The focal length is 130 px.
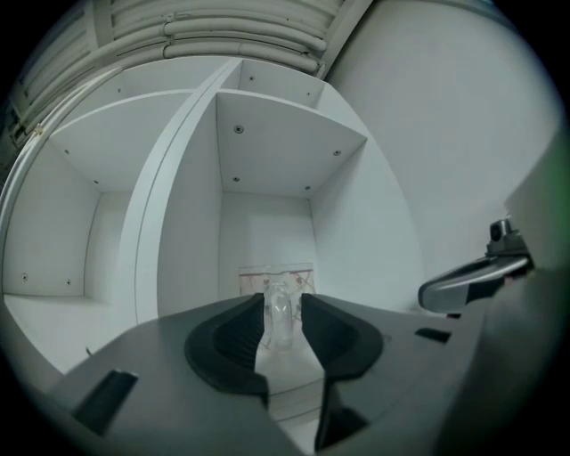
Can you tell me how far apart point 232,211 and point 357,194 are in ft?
0.938

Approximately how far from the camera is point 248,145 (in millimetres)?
211

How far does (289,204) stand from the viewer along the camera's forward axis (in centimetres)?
38.4

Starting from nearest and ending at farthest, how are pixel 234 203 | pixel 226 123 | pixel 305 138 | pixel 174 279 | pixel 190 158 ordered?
pixel 174 279 < pixel 190 158 < pixel 226 123 < pixel 305 138 < pixel 234 203

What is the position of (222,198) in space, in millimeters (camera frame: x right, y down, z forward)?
(-161, -76, 322)

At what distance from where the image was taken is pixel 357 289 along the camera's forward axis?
9.09 inches

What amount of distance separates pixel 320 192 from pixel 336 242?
14.4cm

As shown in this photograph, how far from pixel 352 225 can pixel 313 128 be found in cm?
19.3

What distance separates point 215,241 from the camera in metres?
0.252

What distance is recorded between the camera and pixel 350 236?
25.8cm

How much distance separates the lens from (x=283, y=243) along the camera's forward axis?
1.125 ft

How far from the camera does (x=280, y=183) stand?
33.0cm

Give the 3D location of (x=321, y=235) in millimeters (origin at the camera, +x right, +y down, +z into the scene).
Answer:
(97, 21, 349)

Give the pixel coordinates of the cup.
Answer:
[281,319]

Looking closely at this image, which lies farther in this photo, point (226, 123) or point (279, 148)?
point (279, 148)

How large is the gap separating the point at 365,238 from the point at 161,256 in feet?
0.892

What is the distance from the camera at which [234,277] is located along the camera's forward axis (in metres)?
0.281

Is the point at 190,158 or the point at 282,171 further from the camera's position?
the point at 282,171
